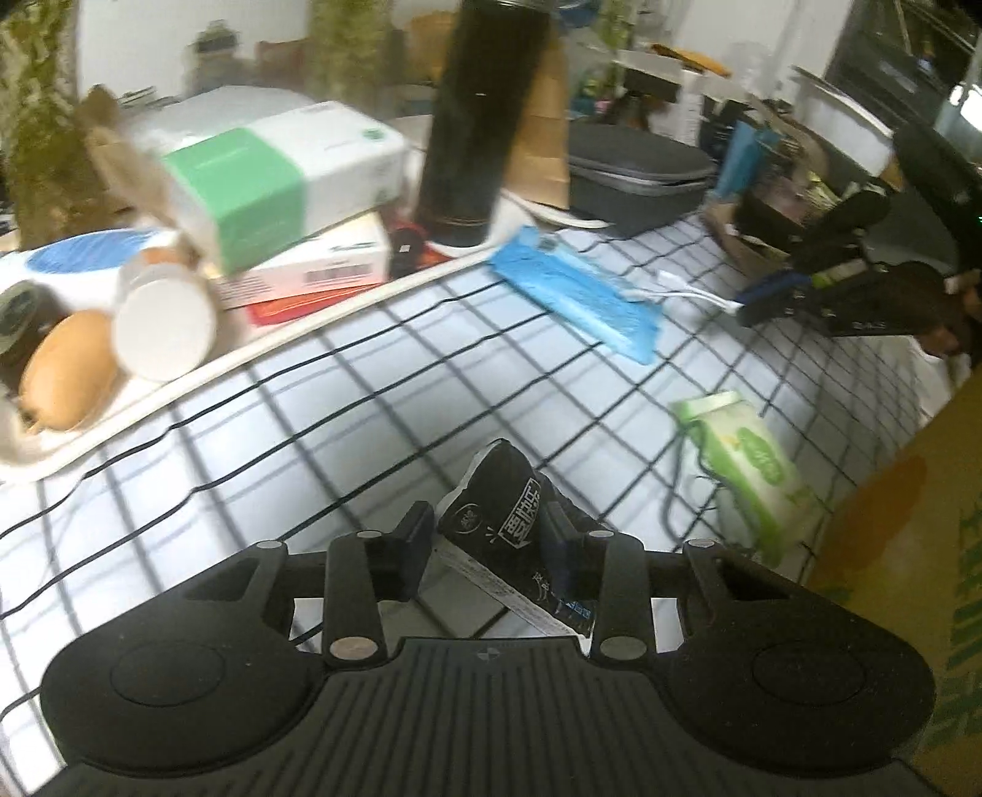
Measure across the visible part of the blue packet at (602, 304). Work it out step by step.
Physical size ≈ 12.5 cm
Edge pixels: (506, 244), (656, 337)
Size in the image = √((656 - 506)² + (337 - 244)²) = 176 px
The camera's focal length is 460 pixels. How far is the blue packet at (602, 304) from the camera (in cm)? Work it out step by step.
Depth = focal length × physical size / size in the image = 460 × 12.5 / 176 = 32.7 cm
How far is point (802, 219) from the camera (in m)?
0.514
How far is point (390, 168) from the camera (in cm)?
24.6
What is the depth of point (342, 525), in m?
0.181
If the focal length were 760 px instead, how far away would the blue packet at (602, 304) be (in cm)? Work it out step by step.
Depth = focal length × physical size / size in the image = 760 × 12.5 / 176 = 54.0 cm
